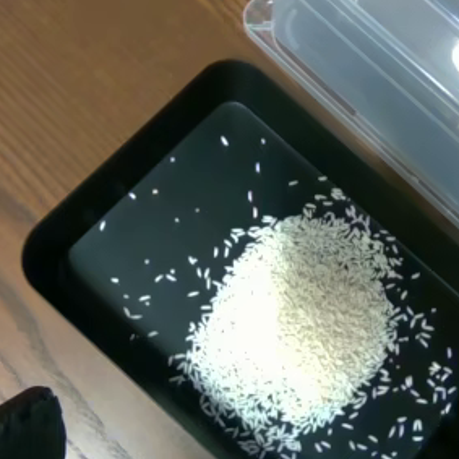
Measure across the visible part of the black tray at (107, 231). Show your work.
Real size ≈ 20.1 cm
Opposite edges: (183, 425), (396, 191)
Apparent size = √((396 - 183)² + (425 - 191)²) = 316 px
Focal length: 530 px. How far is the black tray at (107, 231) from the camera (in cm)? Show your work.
Distance from the camera = focal length × real size / apparent size = 530 × 20.1 / 316 = 33.7 cm
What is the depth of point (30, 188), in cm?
33.9
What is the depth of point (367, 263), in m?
0.352
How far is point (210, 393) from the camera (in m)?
0.321
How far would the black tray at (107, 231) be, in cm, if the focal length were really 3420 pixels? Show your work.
Distance from the camera = focal length × real size / apparent size = 3420 × 20.1 / 316 = 217.5 cm
